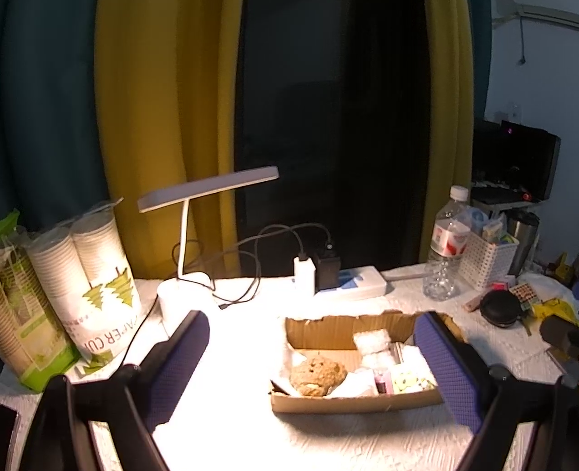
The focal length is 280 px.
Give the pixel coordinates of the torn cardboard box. (335, 402)
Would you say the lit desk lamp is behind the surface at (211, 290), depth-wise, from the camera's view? Nope
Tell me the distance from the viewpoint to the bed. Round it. I can't see the bed here.
